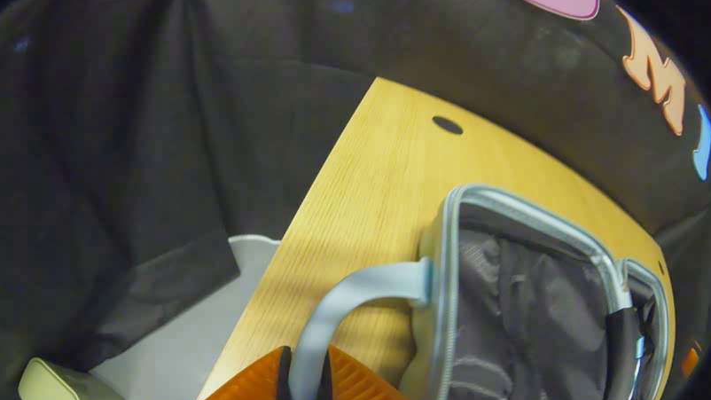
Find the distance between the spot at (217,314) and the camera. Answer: The depth is 0.645 m.
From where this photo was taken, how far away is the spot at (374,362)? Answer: The depth is 0.153 m.
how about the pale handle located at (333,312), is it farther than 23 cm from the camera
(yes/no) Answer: No
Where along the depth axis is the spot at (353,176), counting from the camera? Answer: The spot at (353,176) sits about 0.289 m away.
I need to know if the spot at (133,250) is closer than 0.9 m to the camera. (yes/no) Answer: Yes
